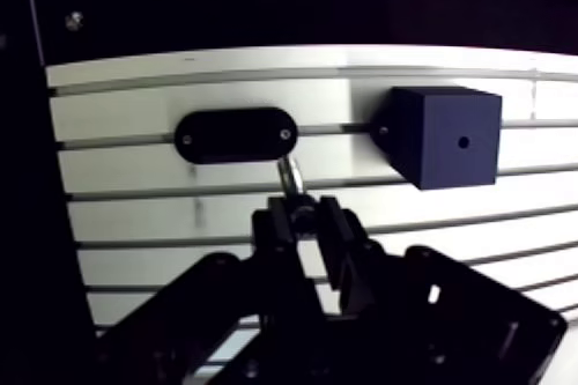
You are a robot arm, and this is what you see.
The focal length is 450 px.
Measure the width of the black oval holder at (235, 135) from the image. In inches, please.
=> 1.7 in.
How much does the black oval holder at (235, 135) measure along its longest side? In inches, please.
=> 4.2 in.
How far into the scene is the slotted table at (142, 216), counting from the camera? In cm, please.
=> 40.5 cm.
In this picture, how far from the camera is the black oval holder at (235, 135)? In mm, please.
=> 369 mm.
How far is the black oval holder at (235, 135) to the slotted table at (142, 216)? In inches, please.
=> 4.6 in.
